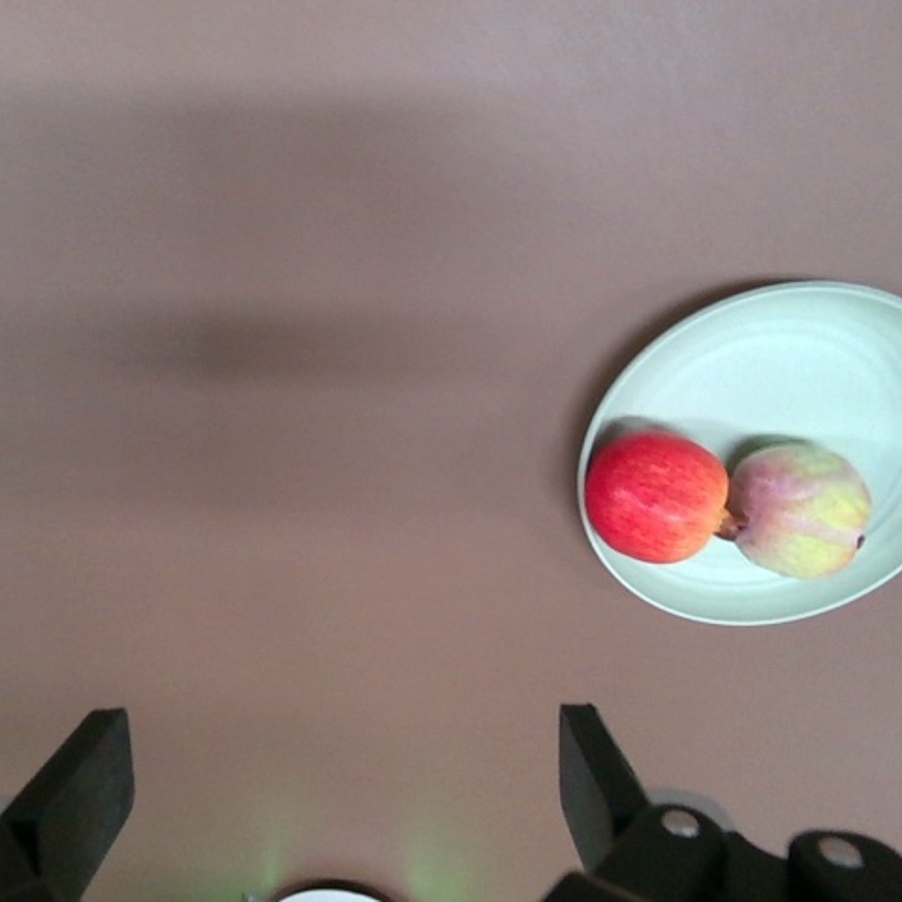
**Question:** A vertical partition drawn in the image halfway between the pink blush and the round red fruit at (656, 497) splits the picture in two. Which part holds the round red fruit at (656, 497): left or right?
**Answer:** Left

**Question:** If the round red fruit at (656, 497) slid steadily rightward across the picture while the pink blush stayed put, would their side-to-side gap shrink at first?
**Answer:** Yes

